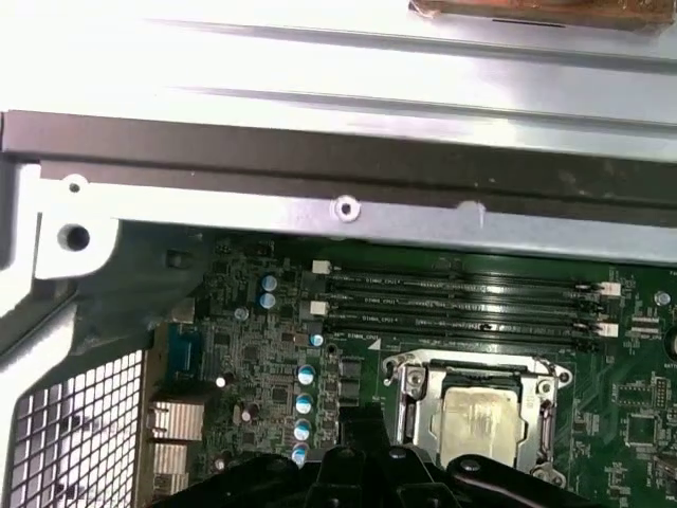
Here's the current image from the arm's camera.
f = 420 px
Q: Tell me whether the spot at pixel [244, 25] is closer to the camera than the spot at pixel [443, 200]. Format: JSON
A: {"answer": false}
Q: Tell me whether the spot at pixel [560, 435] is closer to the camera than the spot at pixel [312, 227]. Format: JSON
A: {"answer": false}
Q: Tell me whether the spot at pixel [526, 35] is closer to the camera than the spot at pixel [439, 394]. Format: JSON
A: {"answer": false}
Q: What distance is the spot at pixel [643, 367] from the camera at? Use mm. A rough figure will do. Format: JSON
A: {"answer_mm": 226}
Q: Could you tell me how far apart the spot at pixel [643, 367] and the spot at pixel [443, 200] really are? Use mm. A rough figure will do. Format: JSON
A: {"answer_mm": 222}
